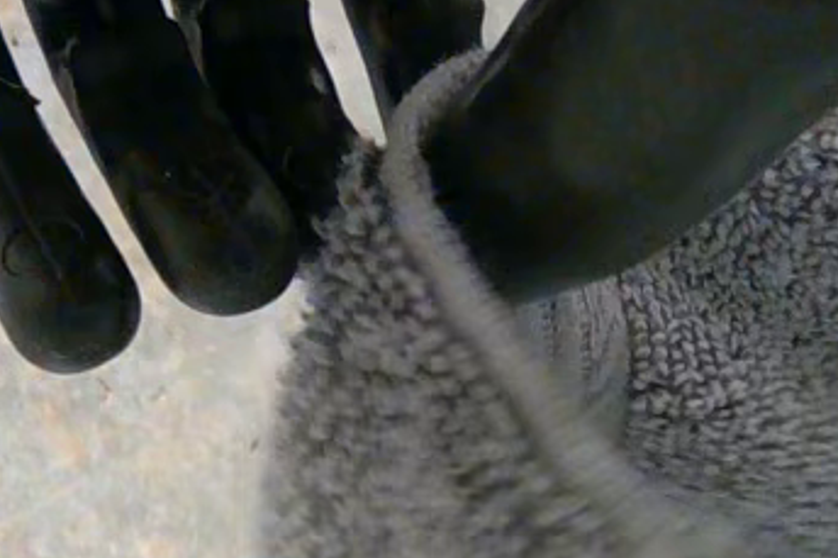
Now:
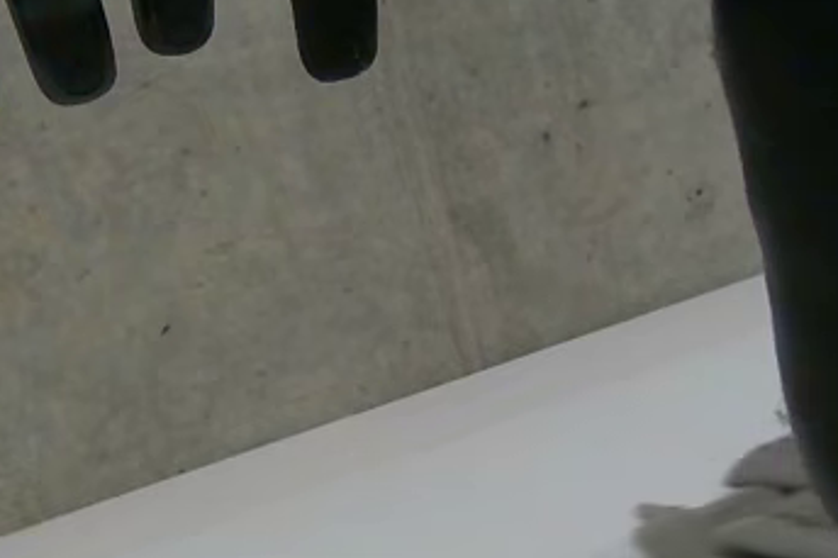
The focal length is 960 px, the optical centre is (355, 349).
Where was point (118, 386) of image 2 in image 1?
[208, 514]
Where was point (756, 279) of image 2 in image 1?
out of view
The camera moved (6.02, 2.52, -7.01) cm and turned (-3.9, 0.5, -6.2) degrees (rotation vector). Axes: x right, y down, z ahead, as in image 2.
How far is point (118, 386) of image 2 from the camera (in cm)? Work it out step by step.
Match in image 1: (208, 514)
Lens distortion: small
Corrected for the turn = (208, 514) rotated by (3.9, -0.5, 6.2) degrees = (187, 431)
Parallax in x = 187 - 118 = 69 px
Pixels from centre = 187 - 355 = -168 px
Depth = (focal length * move right - pixels from centre * move ahead) / parallax = (960 * 6.02 - (-168) * (-7.01)) / 69 = (5779.2 - 1177.68) / 69 = 4601.52 / 69 = 66.7 cm
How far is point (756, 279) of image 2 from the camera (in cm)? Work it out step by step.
Match in image 1: out of view, so can't triangulate
Estimated depth ≈ 76.0 cm
